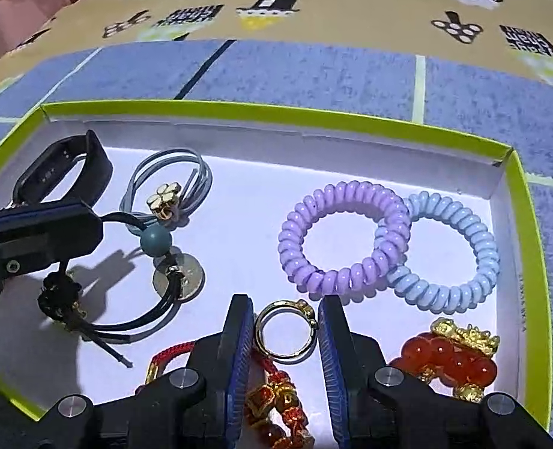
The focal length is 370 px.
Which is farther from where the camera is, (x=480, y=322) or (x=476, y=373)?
(x=480, y=322)

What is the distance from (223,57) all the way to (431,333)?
247 millimetres

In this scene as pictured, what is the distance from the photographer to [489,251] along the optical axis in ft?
0.43

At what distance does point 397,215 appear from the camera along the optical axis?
0.460 feet

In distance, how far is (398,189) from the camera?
0.536 feet

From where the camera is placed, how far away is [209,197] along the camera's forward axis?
17.4cm

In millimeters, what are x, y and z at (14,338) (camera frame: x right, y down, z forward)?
(-122, 54, 135)

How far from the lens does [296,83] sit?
0.23 m

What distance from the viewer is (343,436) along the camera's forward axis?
0.225 feet

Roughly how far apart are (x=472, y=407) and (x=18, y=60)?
813mm

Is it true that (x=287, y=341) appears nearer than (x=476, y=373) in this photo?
No

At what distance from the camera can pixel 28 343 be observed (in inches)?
5.25

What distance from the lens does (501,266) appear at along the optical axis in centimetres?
12.8

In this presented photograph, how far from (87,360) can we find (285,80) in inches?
7.88

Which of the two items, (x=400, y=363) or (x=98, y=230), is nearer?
(x=400, y=363)

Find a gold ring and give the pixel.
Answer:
[286, 331]

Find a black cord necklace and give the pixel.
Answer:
(160, 274)

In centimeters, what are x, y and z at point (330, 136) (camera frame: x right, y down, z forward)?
(2.4, -4.0, 16.3)

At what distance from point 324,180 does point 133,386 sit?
12.2cm
